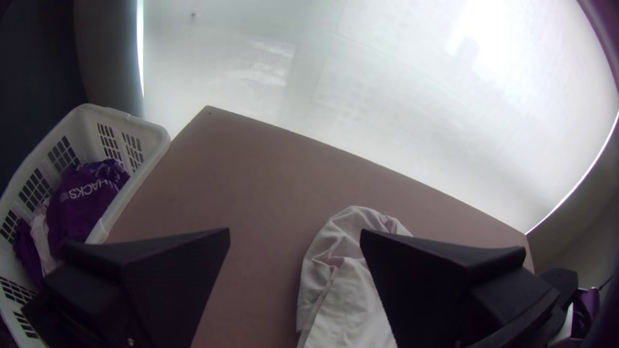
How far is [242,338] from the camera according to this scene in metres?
0.214

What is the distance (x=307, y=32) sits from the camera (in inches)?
16.48

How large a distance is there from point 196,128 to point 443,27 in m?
0.584

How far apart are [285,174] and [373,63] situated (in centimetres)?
32.2

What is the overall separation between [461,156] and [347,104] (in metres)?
0.379

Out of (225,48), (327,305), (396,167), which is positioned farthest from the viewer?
(396,167)

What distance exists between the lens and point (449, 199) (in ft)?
1.583

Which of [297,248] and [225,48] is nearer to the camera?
[297,248]

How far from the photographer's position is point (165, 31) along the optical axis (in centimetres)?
45.9

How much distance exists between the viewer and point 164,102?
650mm

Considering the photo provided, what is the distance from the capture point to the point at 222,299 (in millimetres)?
241

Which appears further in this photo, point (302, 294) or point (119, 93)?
point (119, 93)

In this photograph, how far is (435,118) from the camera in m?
0.473

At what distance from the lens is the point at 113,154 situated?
47.8cm

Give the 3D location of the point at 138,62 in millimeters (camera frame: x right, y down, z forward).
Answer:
(-535, -399, 548)

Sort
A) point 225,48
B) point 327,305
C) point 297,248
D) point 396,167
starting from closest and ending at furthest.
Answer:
point 327,305, point 297,248, point 225,48, point 396,167

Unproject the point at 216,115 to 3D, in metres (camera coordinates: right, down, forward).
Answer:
(-0.173, -0.142, 0.465)

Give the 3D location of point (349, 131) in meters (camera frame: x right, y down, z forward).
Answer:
(0.148, -0.123, 0.571)

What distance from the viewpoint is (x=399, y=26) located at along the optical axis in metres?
0.355

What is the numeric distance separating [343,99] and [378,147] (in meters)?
0.170

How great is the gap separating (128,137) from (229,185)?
12.13 inches

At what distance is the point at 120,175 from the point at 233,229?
17.01 inches

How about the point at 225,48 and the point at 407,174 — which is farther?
the point at 407,174
